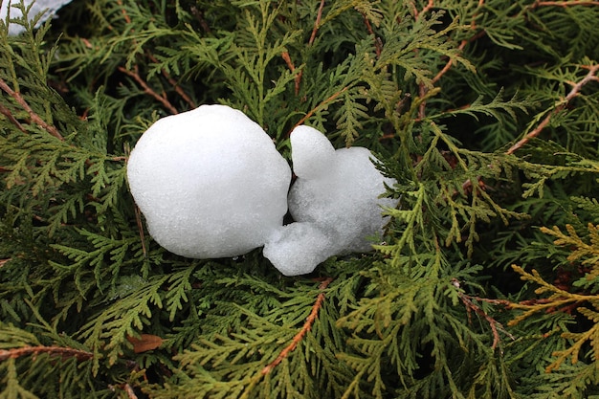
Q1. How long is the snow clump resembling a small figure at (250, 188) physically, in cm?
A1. about 12.3 cm

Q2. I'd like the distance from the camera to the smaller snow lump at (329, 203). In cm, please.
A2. about 38.0 cm

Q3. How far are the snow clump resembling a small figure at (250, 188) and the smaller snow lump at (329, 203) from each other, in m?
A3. about 0.039 m

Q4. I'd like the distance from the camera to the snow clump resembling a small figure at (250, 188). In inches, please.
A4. about 14.5 in

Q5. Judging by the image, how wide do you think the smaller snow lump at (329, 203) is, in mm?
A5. about 63 mm

